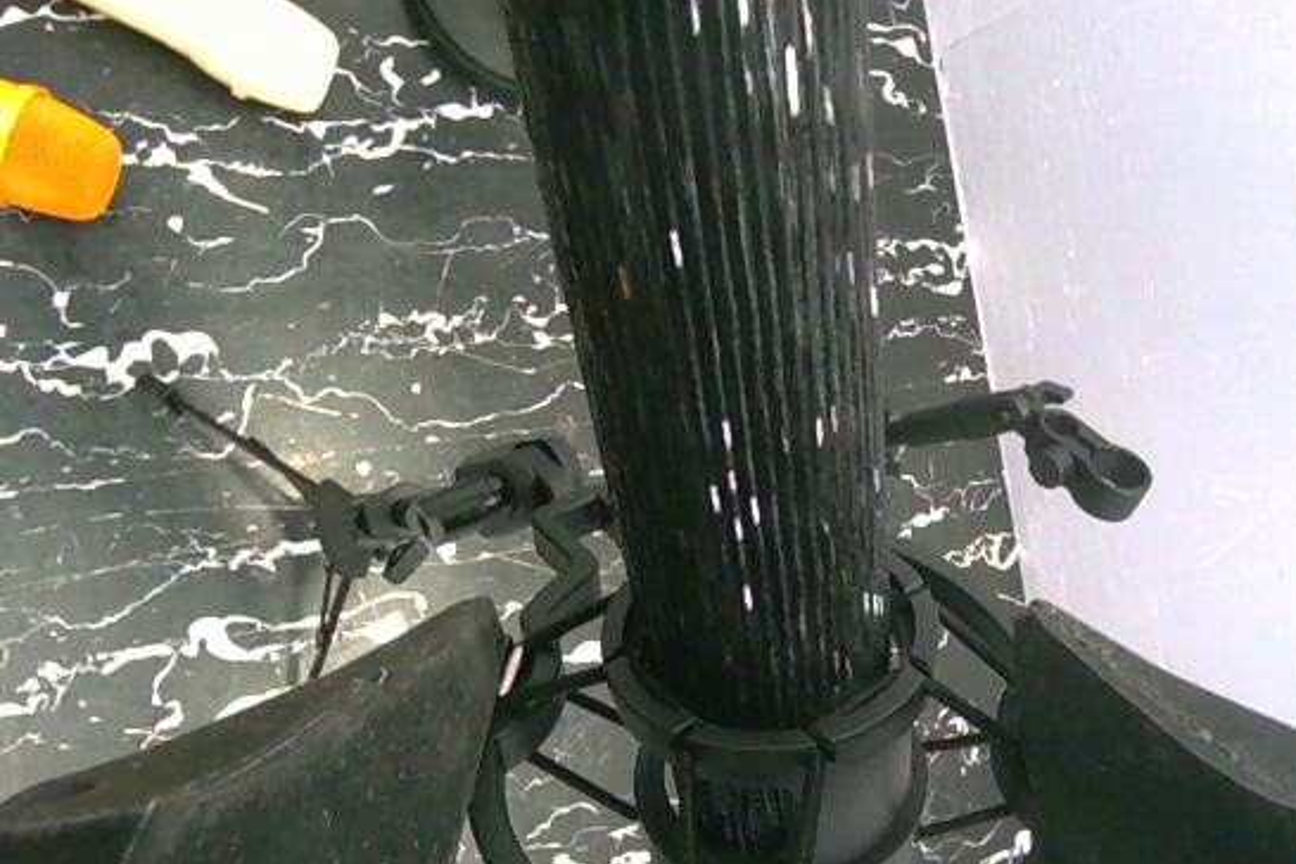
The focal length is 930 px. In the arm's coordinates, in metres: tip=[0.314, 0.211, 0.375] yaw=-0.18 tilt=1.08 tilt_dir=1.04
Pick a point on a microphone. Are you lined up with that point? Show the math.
Microphone: at (60, 157)
Where the gripper would land if lowered straight down: (751, 622)
Gap right in the picture: about -0.126 m
Gap up in the picture: about 0.176 m
Picture right, in the arm's axes = (cos(yaw), sin(yaw)) = (cos(-0.18), sin(-0.18)) = (0.984, -0.179)
Picture up, in the arm's axes = (-sin(yaw), cos(yaw)) = (0.179, 0.984)
Move = gap right * picture right + gap up * picture up = -0.126 * (0.984, -0.179) + 0.176 * (0.179, 0.984) = (-0.092, 0.196) m
Goal = tip + move = (0.314, 0.211) + (-0.092, 0.196) = (0.222, 0.407) m
Length of the move = sqrt((-0.092)^2 + 0.196^2) = 0.217 m
Lined up (within 0.02 m)? 0.217 >= 0.02, so no
